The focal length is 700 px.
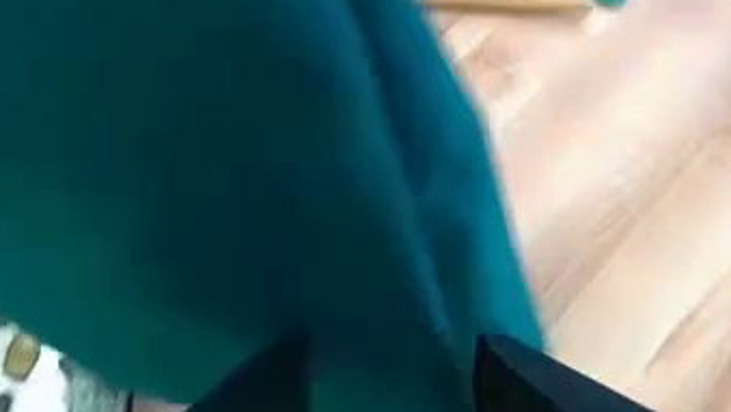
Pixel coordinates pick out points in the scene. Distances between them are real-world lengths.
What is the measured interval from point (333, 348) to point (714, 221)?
0.32 meters

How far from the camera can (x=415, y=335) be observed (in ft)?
0.36

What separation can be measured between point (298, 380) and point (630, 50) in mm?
385

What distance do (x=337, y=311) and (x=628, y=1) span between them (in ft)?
1.27

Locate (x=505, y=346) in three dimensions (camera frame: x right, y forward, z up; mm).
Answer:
(20, 99, -20)

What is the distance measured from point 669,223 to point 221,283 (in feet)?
1.02

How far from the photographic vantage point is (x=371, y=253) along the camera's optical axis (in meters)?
0.10

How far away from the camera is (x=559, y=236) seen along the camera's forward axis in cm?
35.9

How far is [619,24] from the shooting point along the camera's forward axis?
0.42 metres

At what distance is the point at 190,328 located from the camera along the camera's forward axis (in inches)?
4.80

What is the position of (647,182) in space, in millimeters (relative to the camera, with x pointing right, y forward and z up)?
(150, 378, 12)

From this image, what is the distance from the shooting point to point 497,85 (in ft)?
1.30

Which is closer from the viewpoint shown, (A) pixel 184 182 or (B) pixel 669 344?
(A) pixel 184 182

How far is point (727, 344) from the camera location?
1.122ft

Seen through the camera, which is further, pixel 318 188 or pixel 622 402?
pixel 318 188

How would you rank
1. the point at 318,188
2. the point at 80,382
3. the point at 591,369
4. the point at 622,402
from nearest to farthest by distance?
1. the point at 622,402
2. the point at 318,188
3. the point at 80,382
4. the point at 591,369

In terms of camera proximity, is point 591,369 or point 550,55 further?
point 550,55

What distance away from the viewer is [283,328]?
116 millimetres

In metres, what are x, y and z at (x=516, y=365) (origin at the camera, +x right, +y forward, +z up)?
(0.020, 0.091, -0.021)

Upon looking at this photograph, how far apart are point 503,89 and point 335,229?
1.015ft

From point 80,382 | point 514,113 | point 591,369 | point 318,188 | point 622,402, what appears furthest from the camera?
point 514,113

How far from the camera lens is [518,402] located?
8.7 cm

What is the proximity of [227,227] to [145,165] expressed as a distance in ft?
0.05
